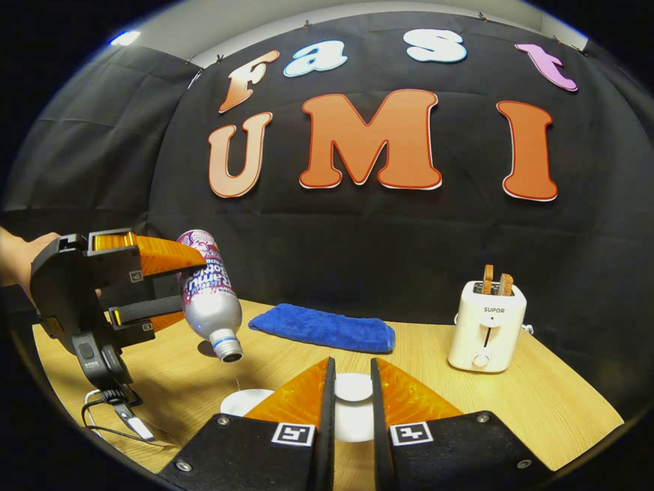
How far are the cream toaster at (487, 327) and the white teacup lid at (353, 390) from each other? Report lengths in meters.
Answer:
0.309 metres.
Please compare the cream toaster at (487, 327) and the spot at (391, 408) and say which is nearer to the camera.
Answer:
The spot at (391, 408).
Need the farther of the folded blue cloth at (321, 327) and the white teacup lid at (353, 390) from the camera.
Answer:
The folded blue cloth.
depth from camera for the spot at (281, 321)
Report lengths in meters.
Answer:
0.585 metres.
